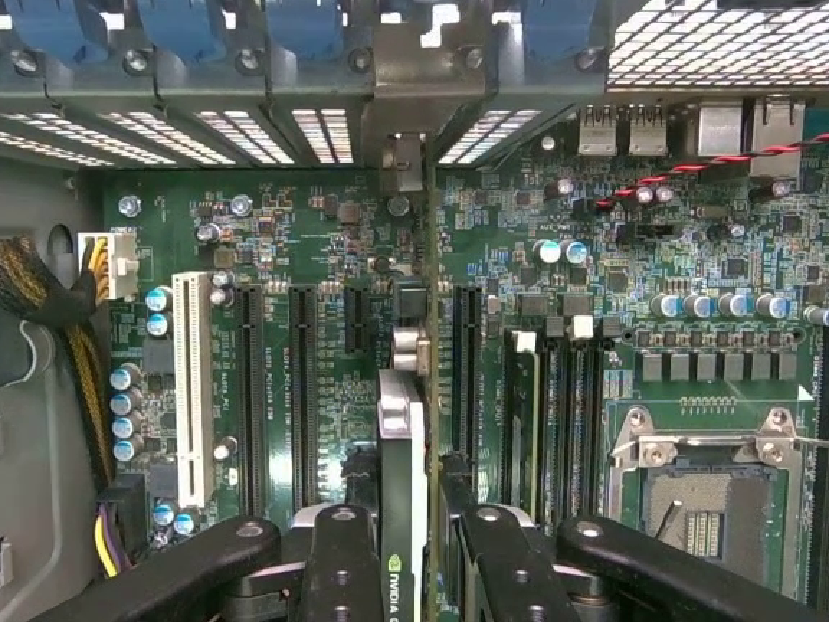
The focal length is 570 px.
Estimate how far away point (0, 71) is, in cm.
10.2
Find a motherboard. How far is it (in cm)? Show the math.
Position in the image: (628, 373)
Edge pixels: (111, 318), (825, 371)
Apparent size = √((825 − 111)² + (371 − 318)²) = 716 px
Real size ≈ 27.8 cm
Distance from the camera = focal length × real size ÷ apparent size = 570 × 27.8 ÷ 716 = 22.1 cm
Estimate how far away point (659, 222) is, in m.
0.214
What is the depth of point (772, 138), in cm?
18.4
